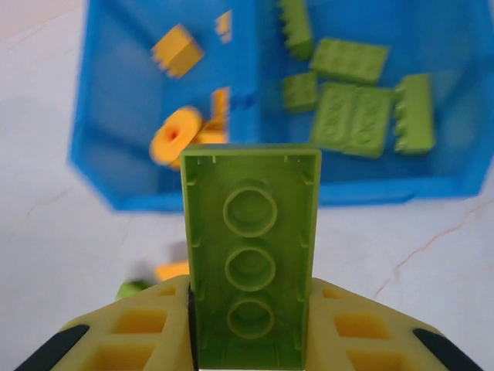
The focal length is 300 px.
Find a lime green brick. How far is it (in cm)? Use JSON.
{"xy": [353, 62], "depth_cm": 28.2}
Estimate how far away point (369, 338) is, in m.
0.066
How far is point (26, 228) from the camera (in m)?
0.400
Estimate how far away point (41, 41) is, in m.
0.458
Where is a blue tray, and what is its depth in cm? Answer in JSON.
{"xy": [440, 38], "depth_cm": 23.0}
